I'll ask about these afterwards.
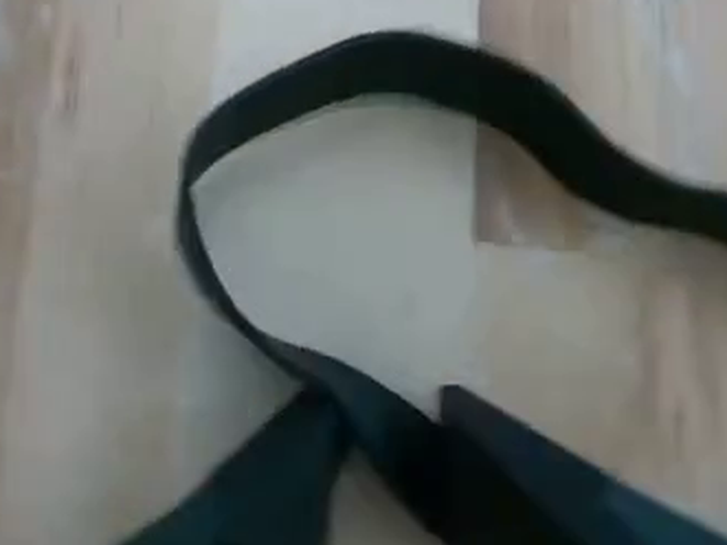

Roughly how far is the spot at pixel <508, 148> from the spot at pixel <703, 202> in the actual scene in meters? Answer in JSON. {"value_m": 0.031}
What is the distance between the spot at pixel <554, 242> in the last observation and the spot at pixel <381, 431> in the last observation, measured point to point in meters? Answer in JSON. {"value_m": 0.040}
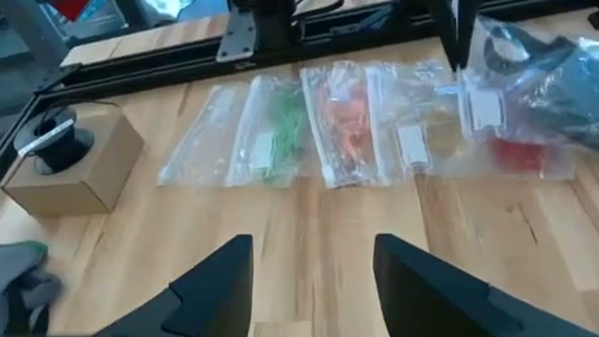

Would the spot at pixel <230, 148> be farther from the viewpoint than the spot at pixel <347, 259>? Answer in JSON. {"value": true}
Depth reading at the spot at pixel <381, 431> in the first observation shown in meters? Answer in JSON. {"value_m": 0.096}
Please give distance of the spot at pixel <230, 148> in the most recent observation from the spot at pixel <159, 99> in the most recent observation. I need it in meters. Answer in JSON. {"value_m": 0.178}
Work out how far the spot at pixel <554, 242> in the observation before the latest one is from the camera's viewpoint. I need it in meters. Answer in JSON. {"value_m": 0.111}
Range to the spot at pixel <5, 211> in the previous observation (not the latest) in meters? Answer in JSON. {"value_m": 0.095}
